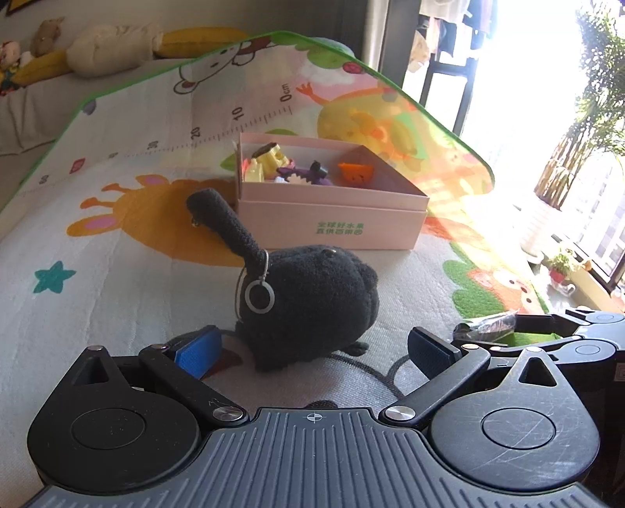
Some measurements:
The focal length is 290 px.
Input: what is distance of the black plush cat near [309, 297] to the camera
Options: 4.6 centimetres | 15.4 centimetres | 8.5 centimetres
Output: 15.4 centimetres
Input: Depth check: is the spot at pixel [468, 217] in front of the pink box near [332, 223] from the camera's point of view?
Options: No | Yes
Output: No
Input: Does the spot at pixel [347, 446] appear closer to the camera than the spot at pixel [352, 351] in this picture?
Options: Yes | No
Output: Yes
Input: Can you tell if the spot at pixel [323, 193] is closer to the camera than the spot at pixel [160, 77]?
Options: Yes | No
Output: Yes
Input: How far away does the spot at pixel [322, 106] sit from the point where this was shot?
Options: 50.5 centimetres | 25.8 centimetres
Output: 50.5 centimetres
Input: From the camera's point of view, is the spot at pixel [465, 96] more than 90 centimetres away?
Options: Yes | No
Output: Yes
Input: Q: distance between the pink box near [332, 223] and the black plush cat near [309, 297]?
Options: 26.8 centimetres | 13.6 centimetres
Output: 13.6 centimetres
